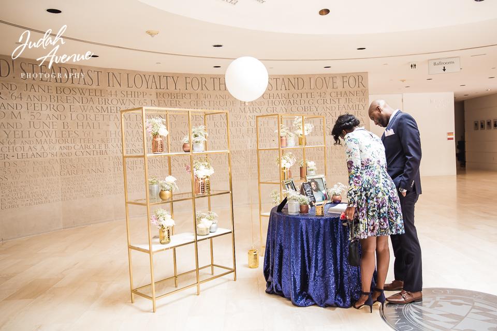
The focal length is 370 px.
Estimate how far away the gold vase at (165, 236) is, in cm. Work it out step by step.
Endpoints: (164, 227), (164, 244)
Real span ≈ 15.7 cm
Span in the image = 244 − 227 = 17 px
Depth = focal length × real span ÷ span in the image = 370 × 15.7 ÷ 17 = 341.7 cm
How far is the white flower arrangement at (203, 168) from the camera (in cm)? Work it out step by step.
Endpoints: (193, 169), (214, 170)
Real span ≈ 21.6 cm
Span in the image = √((214 − 193)² + (170 − 169)²) = 21 px
Depth = focal length × real span ÷ span in the image = 370 × 21.6 ÷ 21 = 380.6 cm
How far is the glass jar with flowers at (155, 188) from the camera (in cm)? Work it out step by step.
Endpoints: (154, 176), (154, 200)
Real span ≈ 22.6 cm
Span in the image = 200 − 176 = 24 px
Depth = focal length × real span ÷ span in the image = 370 × 22.6 ÷ 24 = 348.4 cm
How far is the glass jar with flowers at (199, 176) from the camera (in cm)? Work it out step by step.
Endpoints: (200, 159), (200, 194)
Real span ≈ 36.4 cm
Span in the image = 194 − 159 = 35 px
Depth = focal length × real span ÷ span in the image = 370 × 36.4 ÷ 35 = 384.8 cm
